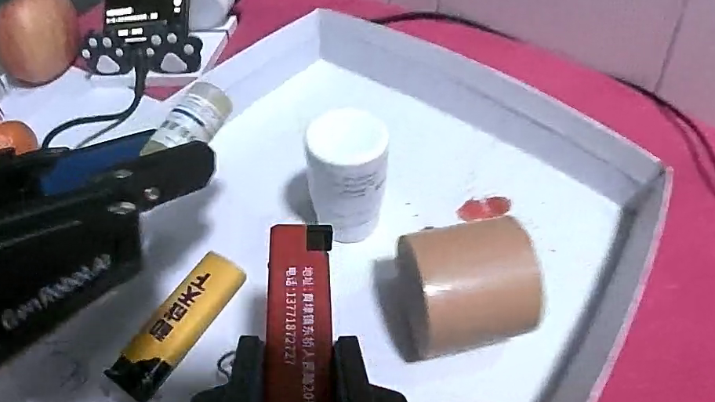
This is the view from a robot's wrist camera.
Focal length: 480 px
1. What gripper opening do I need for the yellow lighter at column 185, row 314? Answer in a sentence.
The physical width of the yellow lighter at column 185, row 314 comes out to 2.3 centimeters.
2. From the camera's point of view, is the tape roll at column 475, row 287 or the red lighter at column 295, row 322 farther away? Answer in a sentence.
Depth comparison of the red lighter at column 295, row 322 and the tape roll at column 475, row 287: the farther is the tape roll.
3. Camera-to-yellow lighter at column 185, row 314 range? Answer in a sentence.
The yellow lighter at column 185, row 314 appears at a camera distance of 20.6 centimeters.
